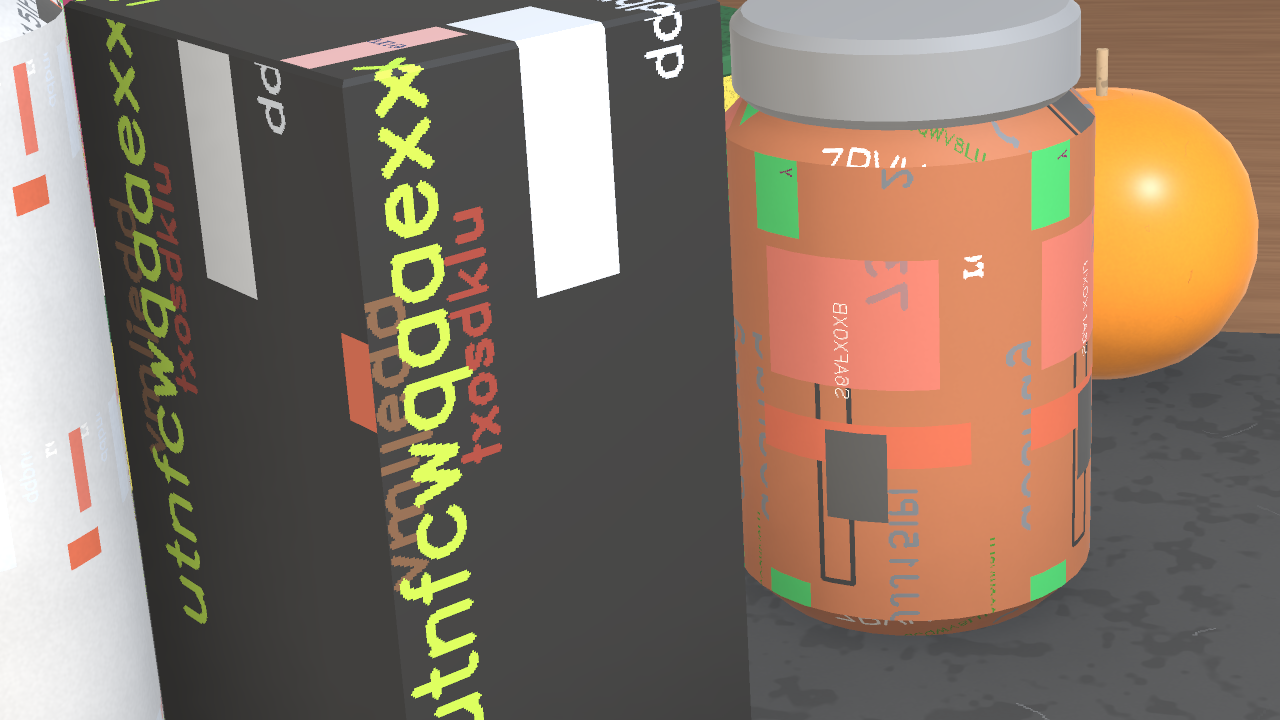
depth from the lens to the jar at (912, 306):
39.0 cm.
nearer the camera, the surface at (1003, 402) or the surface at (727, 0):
The surface at (1003, 402).
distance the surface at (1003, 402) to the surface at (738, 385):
4.9 cm.
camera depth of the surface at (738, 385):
42.0 cm.
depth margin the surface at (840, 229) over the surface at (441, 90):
8.2 cm.
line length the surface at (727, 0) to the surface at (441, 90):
64.9 cm.
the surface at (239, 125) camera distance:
32.2 cm.
